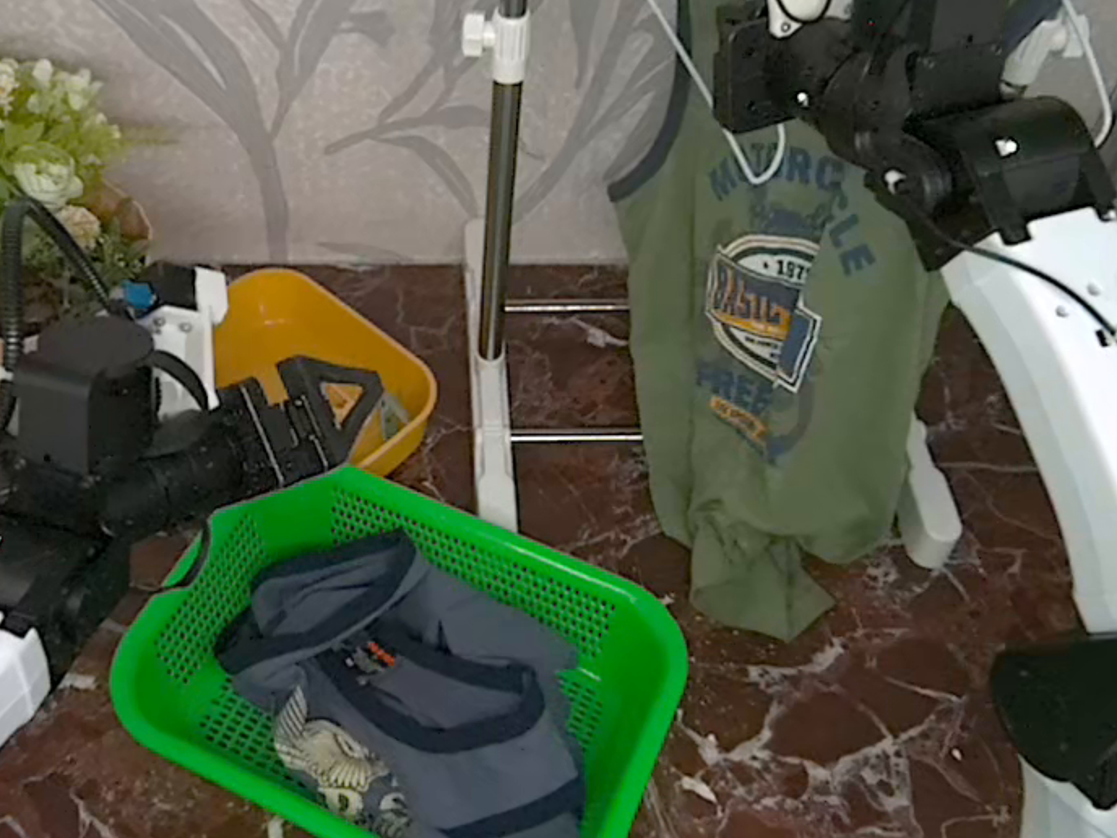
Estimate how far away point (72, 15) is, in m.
1.048
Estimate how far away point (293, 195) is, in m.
1.205
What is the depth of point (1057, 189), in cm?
54.4
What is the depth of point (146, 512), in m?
0.633
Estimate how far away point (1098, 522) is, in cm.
51.0
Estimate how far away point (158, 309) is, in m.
0.687
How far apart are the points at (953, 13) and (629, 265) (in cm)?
53.4
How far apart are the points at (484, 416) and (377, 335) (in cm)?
12.4
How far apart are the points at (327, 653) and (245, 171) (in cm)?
52.0
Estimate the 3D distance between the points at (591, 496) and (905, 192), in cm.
54.5
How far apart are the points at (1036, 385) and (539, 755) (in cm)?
40.1
